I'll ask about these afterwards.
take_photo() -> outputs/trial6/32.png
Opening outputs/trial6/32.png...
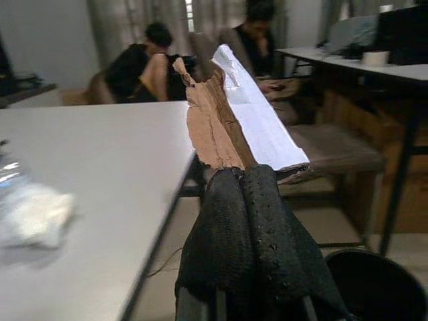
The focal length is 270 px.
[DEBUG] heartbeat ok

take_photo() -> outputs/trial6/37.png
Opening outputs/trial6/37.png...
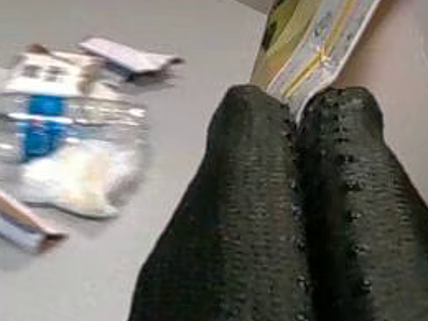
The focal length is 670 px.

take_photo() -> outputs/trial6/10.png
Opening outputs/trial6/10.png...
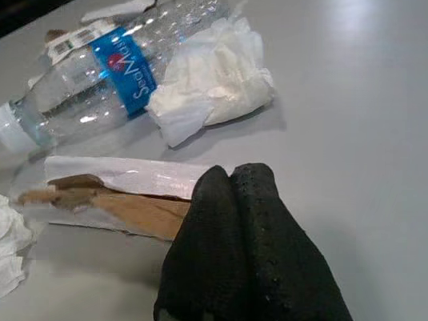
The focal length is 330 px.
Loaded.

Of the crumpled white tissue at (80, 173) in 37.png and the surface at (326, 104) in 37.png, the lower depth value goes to the surface at (326, 104) in 37.png.
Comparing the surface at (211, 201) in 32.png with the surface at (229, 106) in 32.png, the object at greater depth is the surface at (229, 106) in 32.png.
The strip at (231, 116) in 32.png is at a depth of 13.8 centimetres.
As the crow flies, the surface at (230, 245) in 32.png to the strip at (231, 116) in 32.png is 8.8 centimetres.
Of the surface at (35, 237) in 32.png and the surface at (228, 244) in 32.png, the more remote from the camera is the surface at (35, 237) in 32.png.
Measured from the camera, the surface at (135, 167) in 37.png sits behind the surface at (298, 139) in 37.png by 38.7 centimetres.
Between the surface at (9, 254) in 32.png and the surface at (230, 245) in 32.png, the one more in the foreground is the surface at (230, 245) in 32.png.
